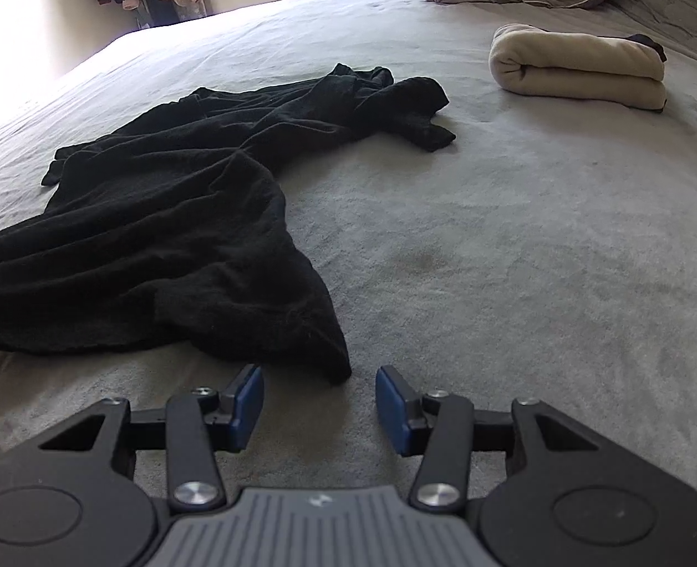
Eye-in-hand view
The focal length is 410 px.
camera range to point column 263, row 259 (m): 0.19
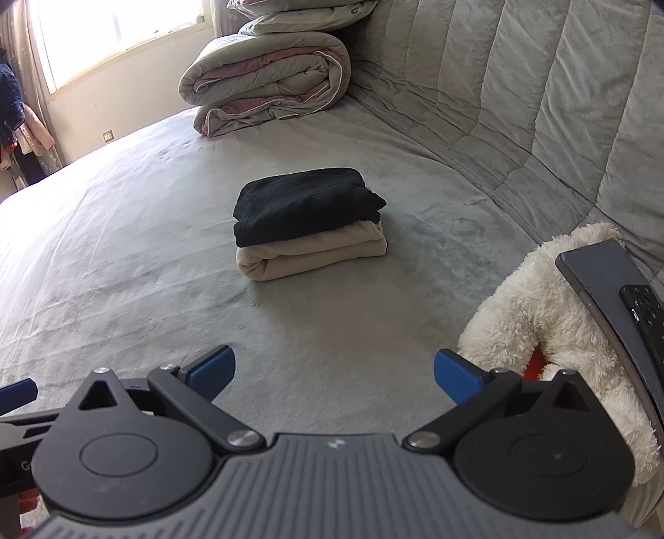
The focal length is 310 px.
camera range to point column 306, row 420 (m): 0.26
